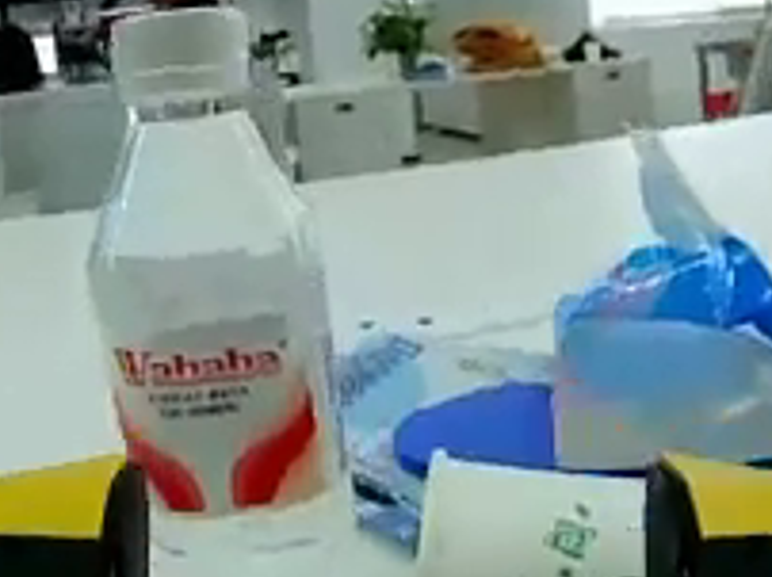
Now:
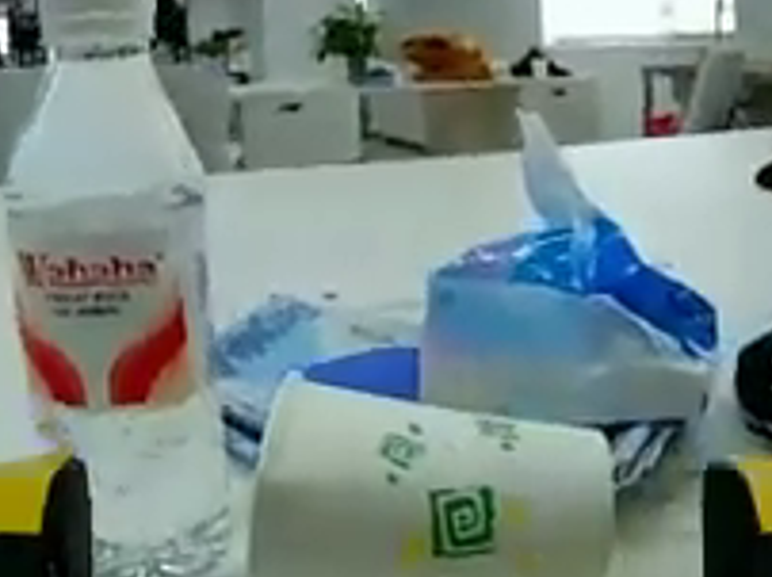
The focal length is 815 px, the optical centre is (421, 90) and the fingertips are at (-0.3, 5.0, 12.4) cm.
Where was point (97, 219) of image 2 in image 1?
[201, 301]
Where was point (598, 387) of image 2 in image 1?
[744, 423]
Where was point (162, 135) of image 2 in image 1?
[264, 196]
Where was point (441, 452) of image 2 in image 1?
[615, 535]
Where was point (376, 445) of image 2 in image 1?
[545, 534]
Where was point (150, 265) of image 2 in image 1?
[272, 355]
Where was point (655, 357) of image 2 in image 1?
out of view
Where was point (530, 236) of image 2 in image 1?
[653, 260]
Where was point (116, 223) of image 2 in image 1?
[225, 306]
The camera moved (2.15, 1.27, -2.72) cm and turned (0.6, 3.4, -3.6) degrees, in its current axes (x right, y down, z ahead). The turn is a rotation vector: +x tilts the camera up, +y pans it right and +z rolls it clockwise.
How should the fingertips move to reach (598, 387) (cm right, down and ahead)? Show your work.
In image 1: (744, 423)
Lens distortion: too large to triangulate
Estimated depth: about 25.8 cm
Right of the camera: about 6.0 cm
Down from the camera: about 10.1 cm
Offset = (right, down, depth) - fingertips = (6.0, 10.1, 25.8) - (-0.3, 5.0, 12.4) = (6.3, 5.1, 13.4) cm
Would the fingertips close on that exact spot? no
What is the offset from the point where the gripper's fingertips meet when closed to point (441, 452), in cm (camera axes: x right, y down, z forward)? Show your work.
In image 1: (615, 535)
Lens distortion: too large to triangulate
Estimated depth: about 17.8 cm
Right of the camera: about 0.5 cm
Down from the camera: about 8.5 cm
Offset = (right, down, depth) - fingertips = (0.5, 8.5, 17.8) - (-0.3, 5.0, 12.4) = (0.8, 3.5, 5.4) cm
Would the fingertips close on that exact spot? no
